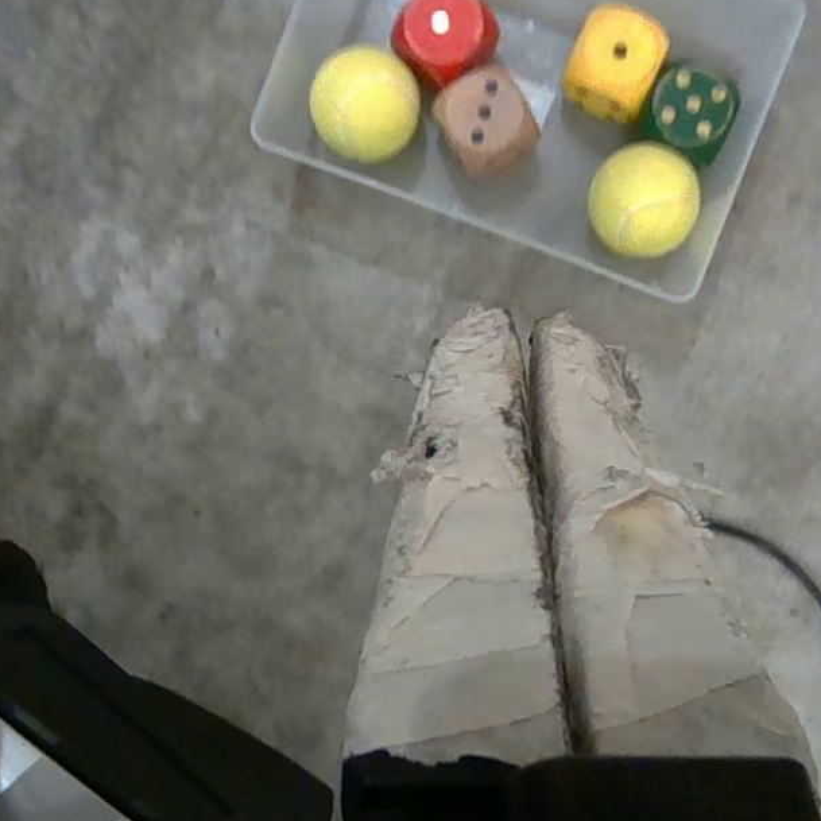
Does nudging the tennis ball toward the left edge of the picture mean closing in on the dark green die seen at (693, 100) sideways?
no
To move the yellow die seen at (615, 64) onto the spot of the tennis ball by the shortest path, which way does it go in the image, left or right?
left
If the yellow die seen at (615, 64) and the red die seen at (448, 26) traded places, would the red die seen at (448, 26) then be on the right or left of the yellow die seen at (615, 64) in the photo?
right
